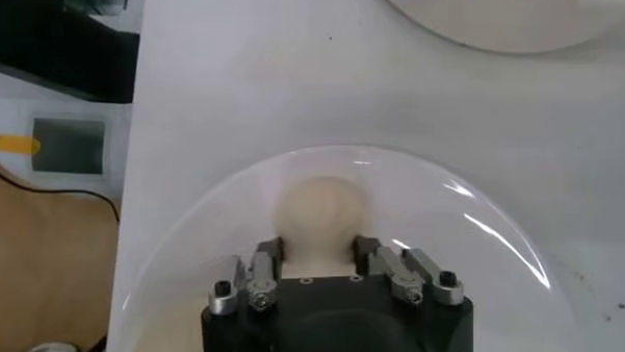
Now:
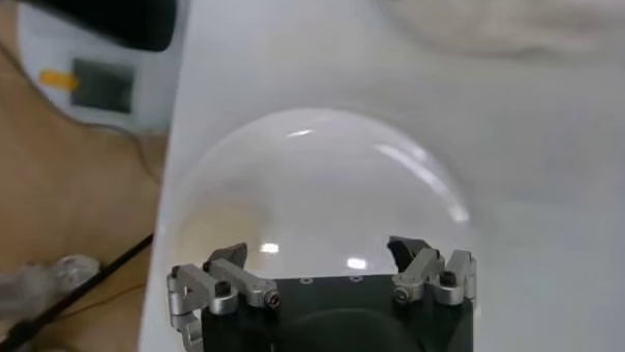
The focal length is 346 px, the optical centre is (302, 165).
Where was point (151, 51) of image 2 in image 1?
[119, 104]
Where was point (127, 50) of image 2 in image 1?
[94, 105]
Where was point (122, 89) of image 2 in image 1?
[93, 147]
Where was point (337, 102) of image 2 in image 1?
[344, 135]
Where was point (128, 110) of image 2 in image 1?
[100, 171]
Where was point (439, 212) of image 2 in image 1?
[505, 273]
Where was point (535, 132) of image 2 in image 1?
[612, 148]
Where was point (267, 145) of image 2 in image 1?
[255, 203]
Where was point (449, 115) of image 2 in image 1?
[495, 136]
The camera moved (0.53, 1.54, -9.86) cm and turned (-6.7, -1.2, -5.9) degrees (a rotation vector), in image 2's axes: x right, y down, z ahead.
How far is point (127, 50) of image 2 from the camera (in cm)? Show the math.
Same point in image 1: (94, 105)
Lens distortion: small
Without the rotation = (94, 105) rotated by (6.7, 1.2, 5.9) degrees = (107, 42)
Shift in x = 107 − 127 = -20 px
Pixels from centre = 107 − 302 = -195 px
Depth = (focal length × move right − pixels from centre × move ahead) / shift = (346 × 0.53 − (-195) × (-9.86)) / (-20) = (183.38 − 1922.7) / (-20) = -1739.32 / (-20) = 87.0 cm
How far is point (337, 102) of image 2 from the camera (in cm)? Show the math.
Same point in image 1: (344, 135)
Lens distortion: small
Without the rotation = (344, 135) rotated by (6.7, 1.2, 5.9) degrees = (357, 99)
Shift in x = 357 − 337 = 20 px
Pixels from centre = 357 − 302 = 55 px
Depth = (focal length × move right − pixels from centre × move ahead) / shift = (346 × 0.53 − 55 × (-9.86)) / 20 = (183.38 − (-542.3)) / 20 = 725.68 / 20 = 36.3 cm
